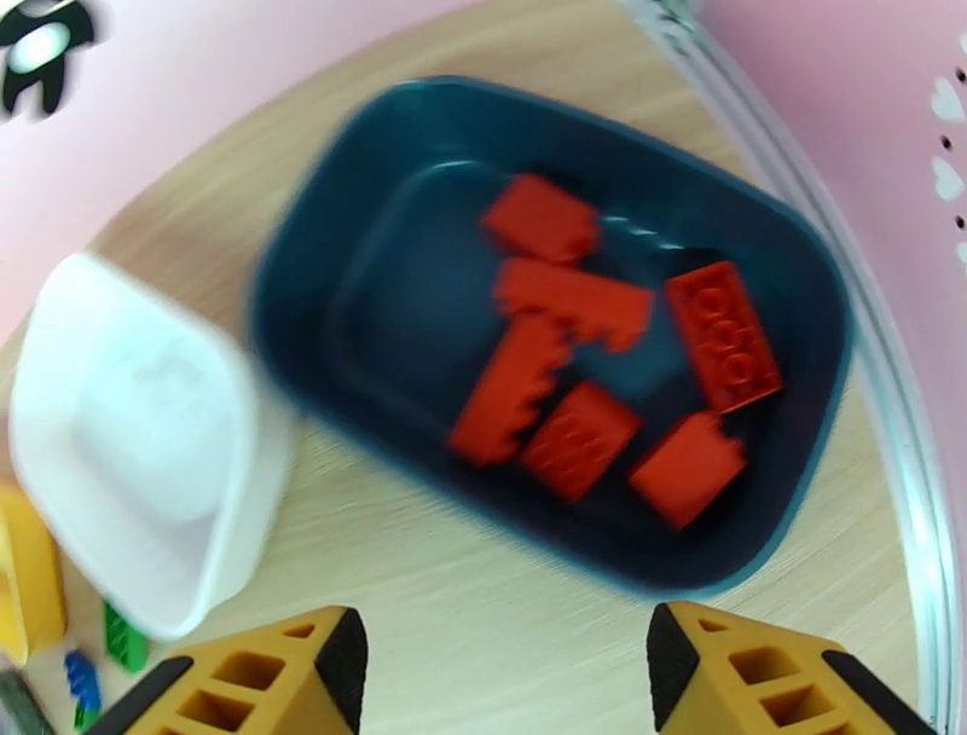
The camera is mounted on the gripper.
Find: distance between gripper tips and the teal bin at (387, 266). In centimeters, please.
21.0cm
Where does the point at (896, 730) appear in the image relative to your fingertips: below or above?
below
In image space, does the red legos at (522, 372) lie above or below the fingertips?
above
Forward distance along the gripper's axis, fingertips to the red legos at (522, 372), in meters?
0.133m
